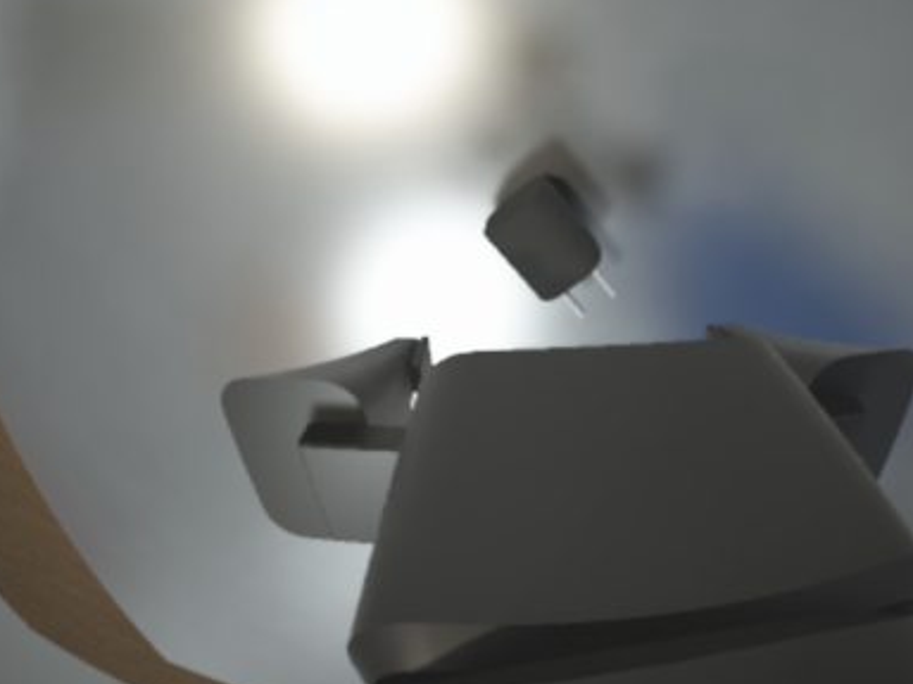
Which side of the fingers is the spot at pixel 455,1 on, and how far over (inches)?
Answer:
1.3 inches left
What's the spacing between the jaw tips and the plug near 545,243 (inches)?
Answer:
1.6 inches
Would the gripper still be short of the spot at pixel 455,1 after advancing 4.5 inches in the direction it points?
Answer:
no
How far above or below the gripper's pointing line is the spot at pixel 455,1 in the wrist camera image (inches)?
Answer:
3.3 inches up
